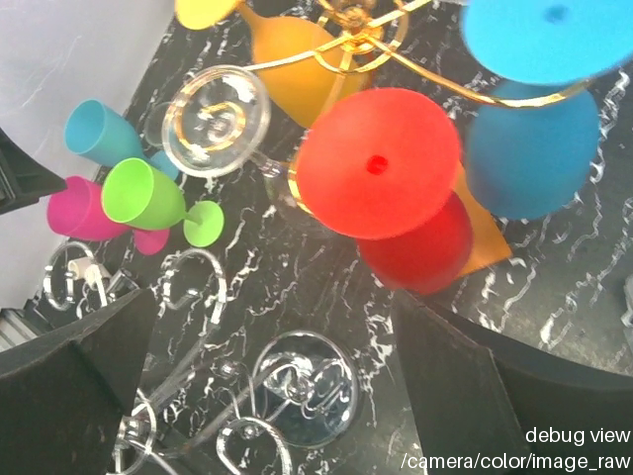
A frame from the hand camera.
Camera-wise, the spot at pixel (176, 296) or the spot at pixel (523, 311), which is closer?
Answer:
The spot at pixel (523, 311)
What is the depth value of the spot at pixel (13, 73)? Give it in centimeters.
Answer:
65.3 centimeters
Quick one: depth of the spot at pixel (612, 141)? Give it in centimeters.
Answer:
49.5 centimeters
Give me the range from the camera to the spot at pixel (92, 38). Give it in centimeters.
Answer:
74.4 centimeters
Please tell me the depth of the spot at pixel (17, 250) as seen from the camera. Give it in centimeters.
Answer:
75.9 centimeters
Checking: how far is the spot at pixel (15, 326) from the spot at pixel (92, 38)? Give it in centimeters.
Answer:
55.9 centimeters
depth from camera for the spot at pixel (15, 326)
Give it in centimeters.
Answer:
76.4 centimeters
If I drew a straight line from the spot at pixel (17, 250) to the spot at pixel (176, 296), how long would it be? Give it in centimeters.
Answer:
37.3 centimeters
